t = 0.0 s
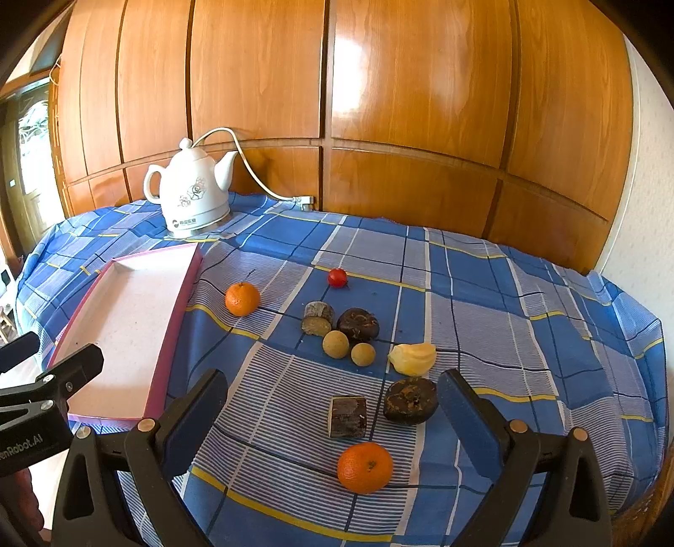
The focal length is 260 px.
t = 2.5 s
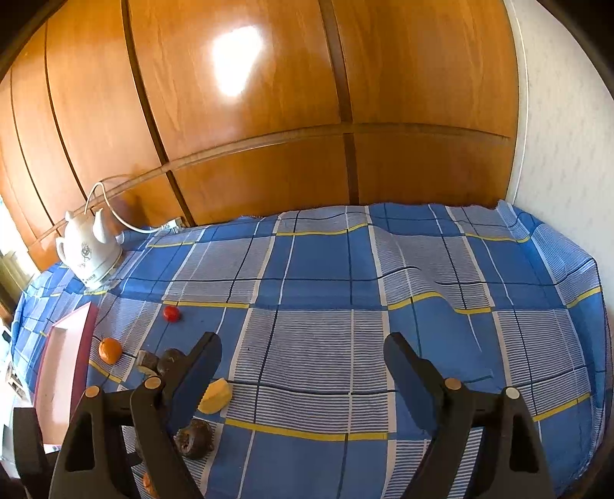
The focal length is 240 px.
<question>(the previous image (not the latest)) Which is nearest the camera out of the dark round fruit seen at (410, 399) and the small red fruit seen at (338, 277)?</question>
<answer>the dark round fruit</answer>
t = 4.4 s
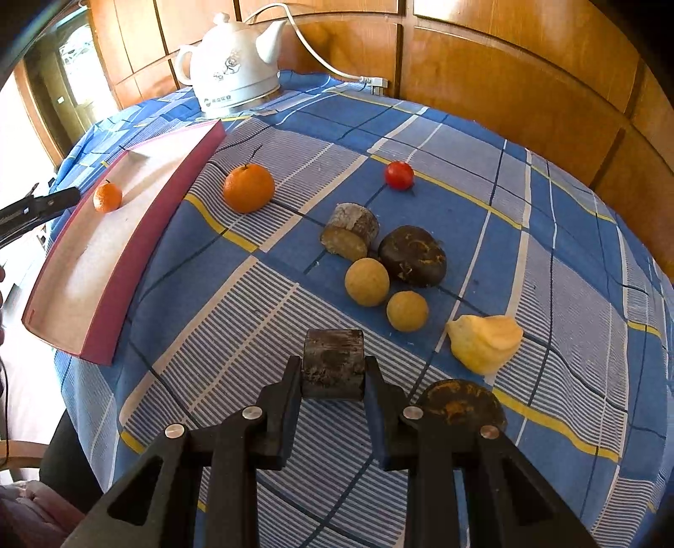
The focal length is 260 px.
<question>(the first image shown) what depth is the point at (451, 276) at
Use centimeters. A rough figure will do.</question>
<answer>38 cm</answer>
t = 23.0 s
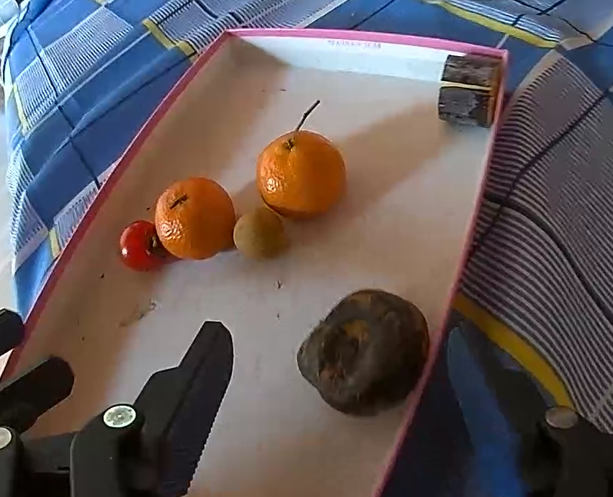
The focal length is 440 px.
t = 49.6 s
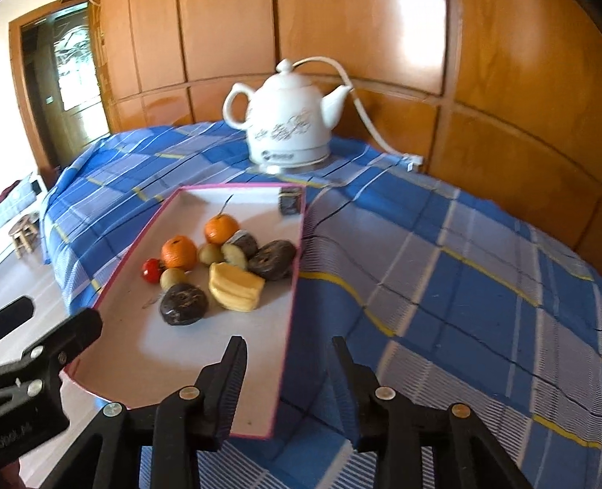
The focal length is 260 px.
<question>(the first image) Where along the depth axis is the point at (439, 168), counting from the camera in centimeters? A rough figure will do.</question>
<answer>45 cm</answer>
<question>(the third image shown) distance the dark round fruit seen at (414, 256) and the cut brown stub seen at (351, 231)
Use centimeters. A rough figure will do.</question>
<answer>4 cm</answer>
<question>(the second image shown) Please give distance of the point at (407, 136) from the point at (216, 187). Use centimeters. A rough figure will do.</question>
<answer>40 cm</answer>
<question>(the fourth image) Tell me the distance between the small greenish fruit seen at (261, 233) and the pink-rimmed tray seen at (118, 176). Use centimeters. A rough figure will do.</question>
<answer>10 cm</answer>
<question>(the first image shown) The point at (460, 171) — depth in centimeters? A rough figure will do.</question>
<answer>44 cm</answer>
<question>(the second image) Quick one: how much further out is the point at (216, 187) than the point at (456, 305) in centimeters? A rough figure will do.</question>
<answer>21 cm</answer>
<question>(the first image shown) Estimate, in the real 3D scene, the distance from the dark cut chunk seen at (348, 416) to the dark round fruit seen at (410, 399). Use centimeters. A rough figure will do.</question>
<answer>5 cm</answer>
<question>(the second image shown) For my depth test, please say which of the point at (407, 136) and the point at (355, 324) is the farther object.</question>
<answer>the point at (407, 136)</answer>
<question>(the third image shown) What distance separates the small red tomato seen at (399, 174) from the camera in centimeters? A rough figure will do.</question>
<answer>20 cm</answer>
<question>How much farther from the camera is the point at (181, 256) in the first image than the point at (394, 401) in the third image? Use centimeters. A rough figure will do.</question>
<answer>28 cm</answer>
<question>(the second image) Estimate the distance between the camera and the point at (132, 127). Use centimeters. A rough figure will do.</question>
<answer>35 cm</answer>
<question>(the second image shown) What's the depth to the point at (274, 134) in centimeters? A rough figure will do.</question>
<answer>37 cm</answer>
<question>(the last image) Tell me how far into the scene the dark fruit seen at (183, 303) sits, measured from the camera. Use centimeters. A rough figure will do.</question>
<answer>20 cm</answer>
